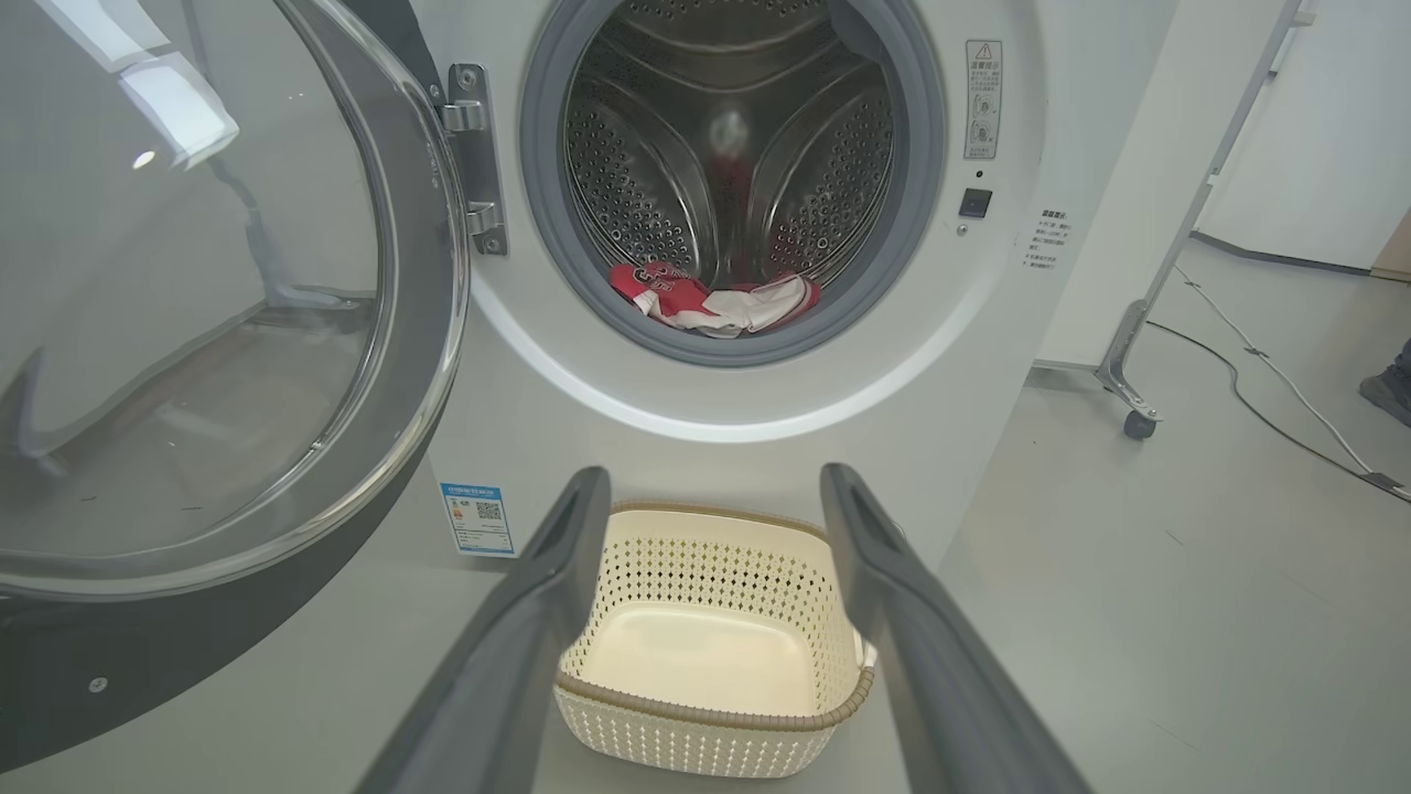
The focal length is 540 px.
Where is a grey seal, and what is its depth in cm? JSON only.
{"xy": [762, 350], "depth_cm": 46.8}
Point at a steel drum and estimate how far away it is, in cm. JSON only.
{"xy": [729, 142], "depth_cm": 66.7}
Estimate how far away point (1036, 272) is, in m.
0.41
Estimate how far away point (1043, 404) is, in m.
1.22
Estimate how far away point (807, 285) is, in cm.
47.7
